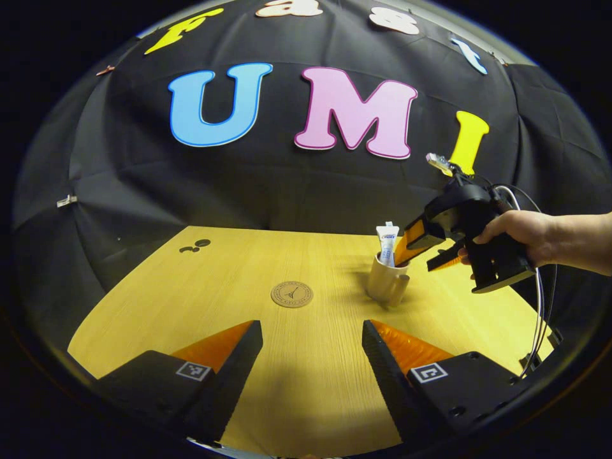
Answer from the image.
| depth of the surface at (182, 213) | 66 cm |
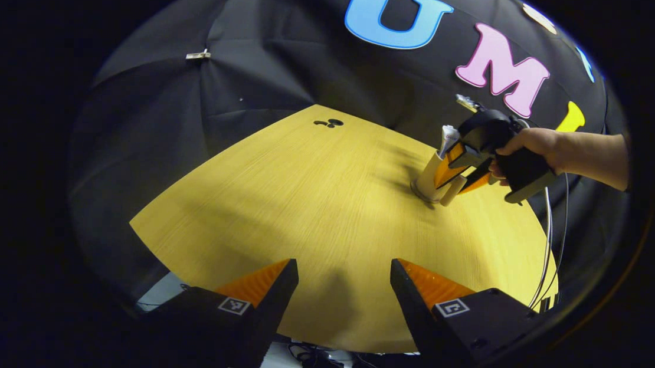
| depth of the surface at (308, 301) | 19 cm |
